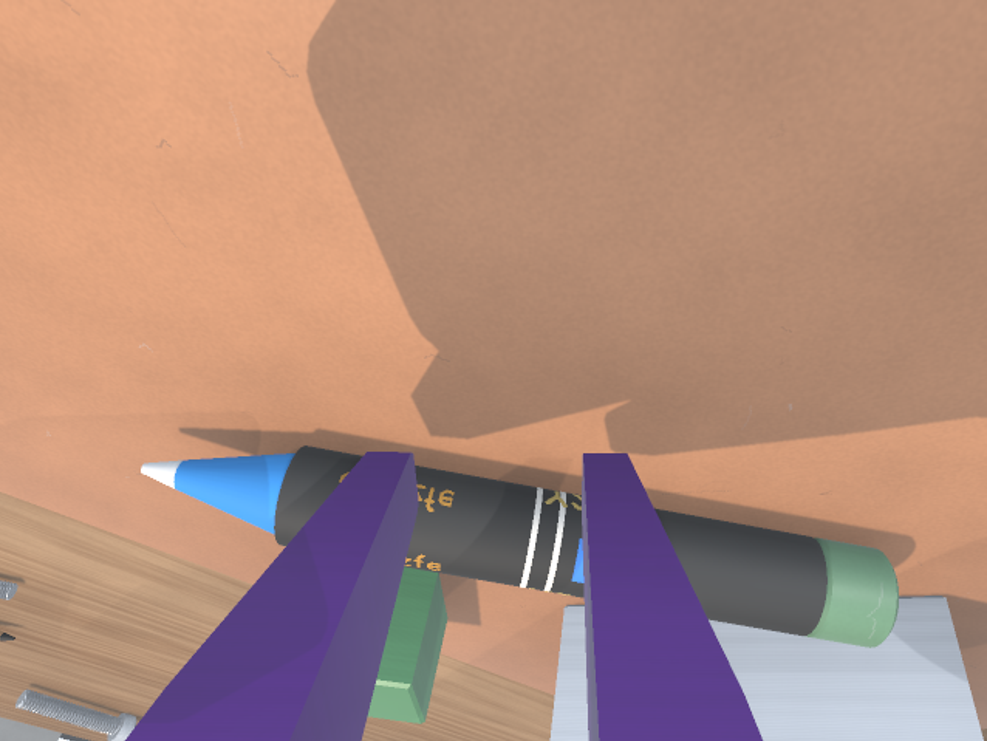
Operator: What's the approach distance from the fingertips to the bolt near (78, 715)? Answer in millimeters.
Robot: About 113 mm along the axis.
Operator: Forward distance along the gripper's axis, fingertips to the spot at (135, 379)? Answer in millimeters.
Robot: 15 mm from the fingertips.
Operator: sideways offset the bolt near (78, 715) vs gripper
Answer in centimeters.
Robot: About 20.8 cm to the left.
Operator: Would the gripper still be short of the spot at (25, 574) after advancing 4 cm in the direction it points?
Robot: Yes
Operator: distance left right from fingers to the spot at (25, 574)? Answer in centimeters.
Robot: Best guess: 14.7 cm to the left.
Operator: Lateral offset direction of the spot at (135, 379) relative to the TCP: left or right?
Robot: I'm going with left.
